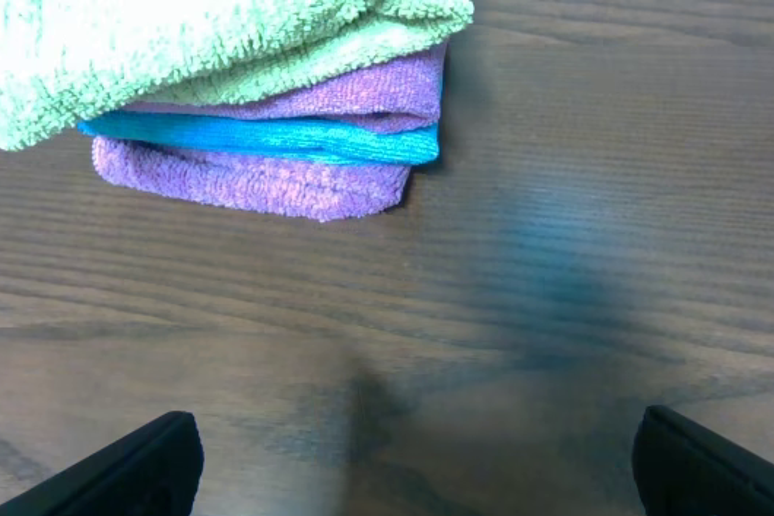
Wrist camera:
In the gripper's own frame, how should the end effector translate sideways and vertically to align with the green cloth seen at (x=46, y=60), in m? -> 0.104 metres to the left / 0.065 metres up.
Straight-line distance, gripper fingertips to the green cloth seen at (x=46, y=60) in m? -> 0.145 metres.
